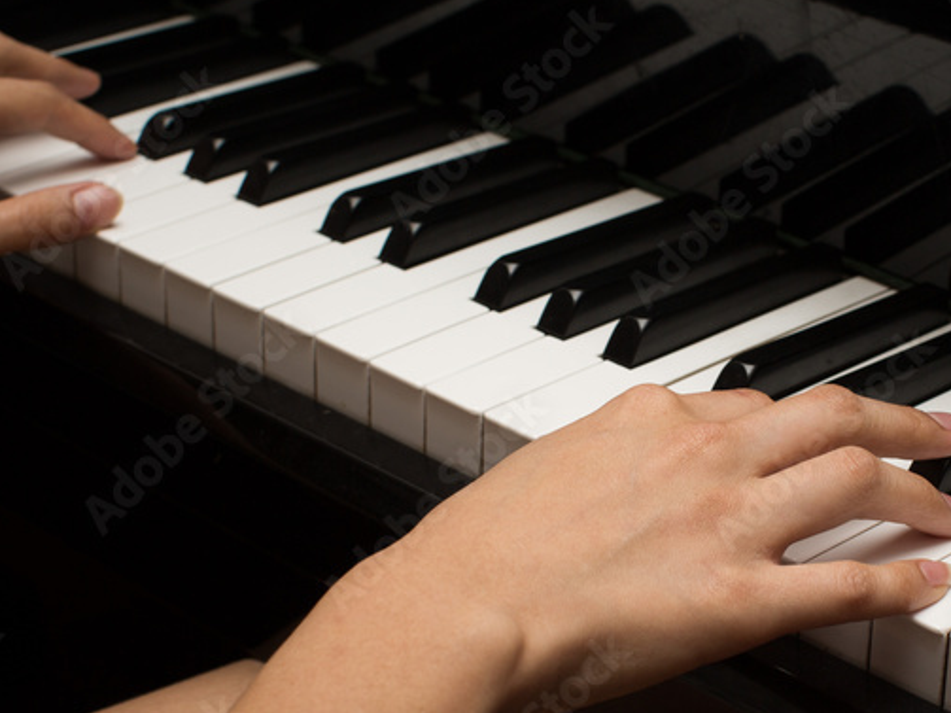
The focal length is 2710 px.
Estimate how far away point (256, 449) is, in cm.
83.4
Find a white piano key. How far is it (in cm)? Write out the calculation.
Location: (660, 371)
Endpoints: (486, 435), (876, 284)
Span in pixels = √((876 - 486)² + (435 - 284)²) = 418 px
True span ≈ 12.3 cm
Distance = focal length × true span / span in pixels = 2710 × 12.3 / 418 = 79.7 cm
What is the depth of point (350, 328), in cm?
82.0
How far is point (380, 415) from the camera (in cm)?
80.8
